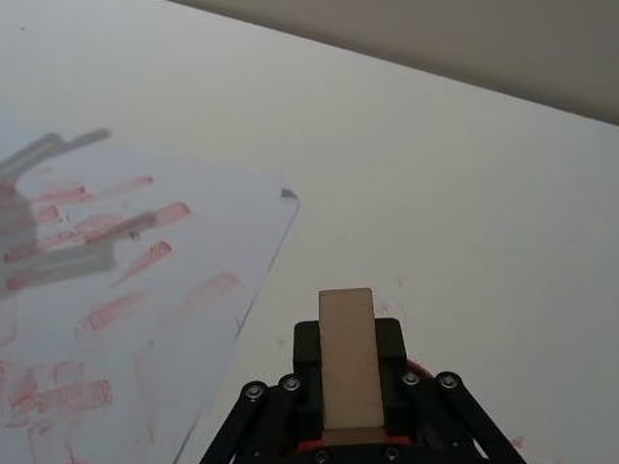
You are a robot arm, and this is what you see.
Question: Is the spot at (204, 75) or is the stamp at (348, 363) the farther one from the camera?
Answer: The spot at (204, 75), by depth.

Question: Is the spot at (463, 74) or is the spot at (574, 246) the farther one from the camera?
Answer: The spot at (463, 74), by depth.

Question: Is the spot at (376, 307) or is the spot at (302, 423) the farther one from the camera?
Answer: The spot at (376, 307), by depth.

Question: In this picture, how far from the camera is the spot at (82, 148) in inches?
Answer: Somewhere near 13.3 inches.

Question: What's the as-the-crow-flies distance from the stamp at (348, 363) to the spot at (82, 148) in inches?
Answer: About 10.2 inches apart.

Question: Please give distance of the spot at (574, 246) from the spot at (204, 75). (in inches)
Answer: approx 10.6 inches

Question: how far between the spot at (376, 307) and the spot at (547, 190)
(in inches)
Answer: 5.0 inches or so.

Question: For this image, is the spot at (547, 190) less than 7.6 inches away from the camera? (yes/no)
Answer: no

